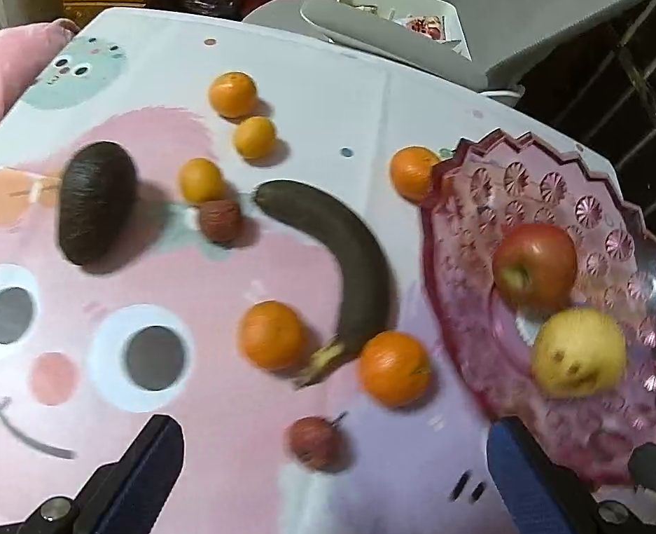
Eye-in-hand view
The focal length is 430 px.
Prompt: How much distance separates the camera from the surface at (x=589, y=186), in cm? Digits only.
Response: 33.9

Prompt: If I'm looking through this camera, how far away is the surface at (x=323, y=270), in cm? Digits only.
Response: 29.9

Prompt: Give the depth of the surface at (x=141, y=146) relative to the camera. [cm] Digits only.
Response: 31.6

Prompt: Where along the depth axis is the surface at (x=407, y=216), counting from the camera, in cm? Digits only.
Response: 33.9

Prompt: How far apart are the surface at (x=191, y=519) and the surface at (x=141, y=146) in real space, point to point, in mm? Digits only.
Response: 274

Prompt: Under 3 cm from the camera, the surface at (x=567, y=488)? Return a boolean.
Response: false

